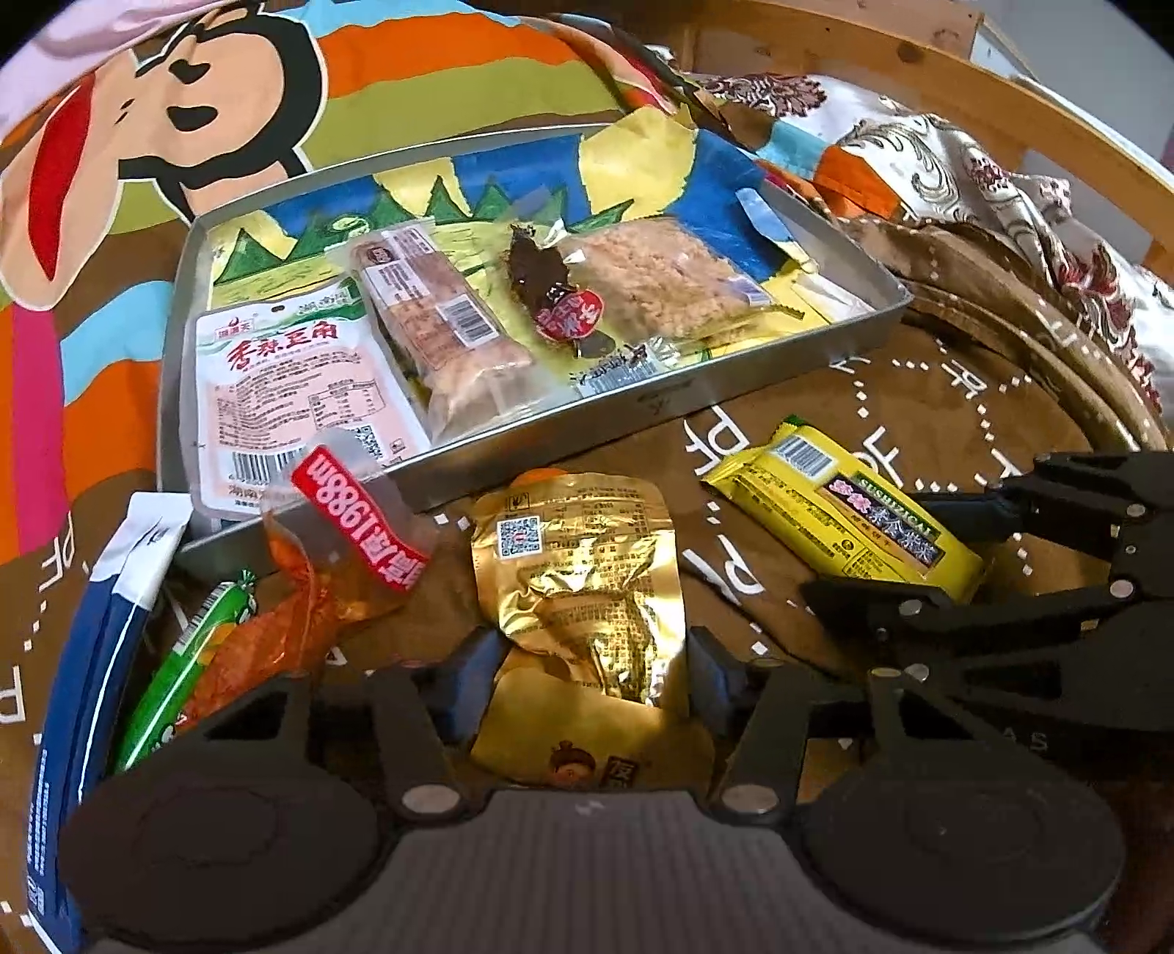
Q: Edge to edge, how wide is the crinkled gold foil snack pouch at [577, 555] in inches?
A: 2.2
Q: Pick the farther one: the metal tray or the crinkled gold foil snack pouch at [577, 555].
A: metal tray
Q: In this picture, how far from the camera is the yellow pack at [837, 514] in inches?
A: 6.9
